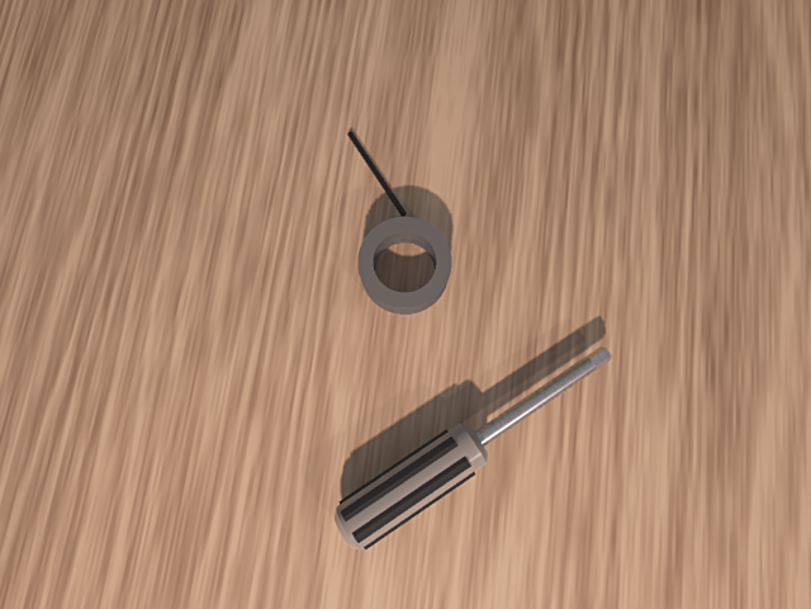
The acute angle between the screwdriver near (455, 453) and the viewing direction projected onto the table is 58 degrees.
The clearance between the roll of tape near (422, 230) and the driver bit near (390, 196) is 7 millimeters.
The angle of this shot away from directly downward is 11 degrees.
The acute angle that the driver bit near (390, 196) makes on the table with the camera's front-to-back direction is 31 degrees.
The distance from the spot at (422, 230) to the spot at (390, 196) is 34 millimeters.
